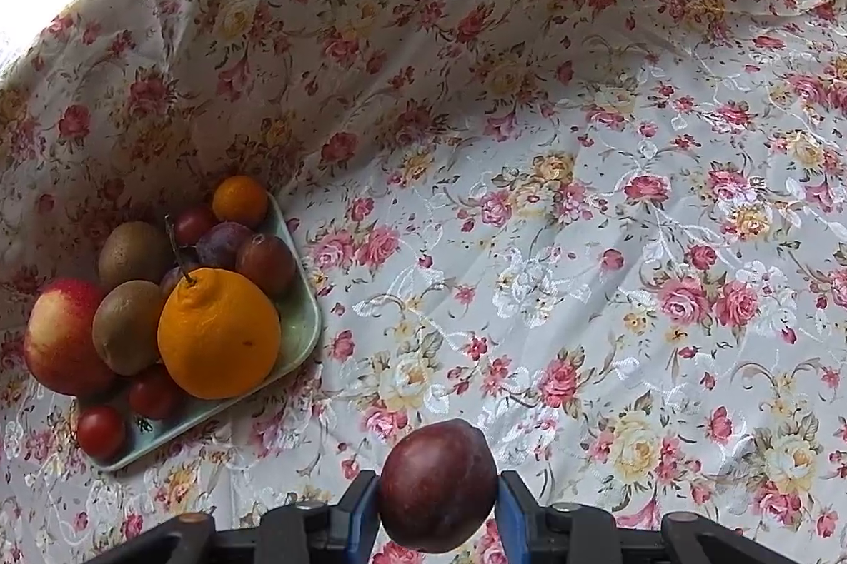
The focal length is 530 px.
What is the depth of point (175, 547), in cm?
7.5
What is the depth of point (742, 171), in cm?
28.3
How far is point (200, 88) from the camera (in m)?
0.267
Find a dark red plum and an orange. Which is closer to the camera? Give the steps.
Dark red plum: pixel (435, 484), depth ~ 11.8 cm
Orange: pixel (219, 335), depth ~ 23.9 cm
Compare the depths: 11.8 < 23.9
Closer to the camera: dark red plum
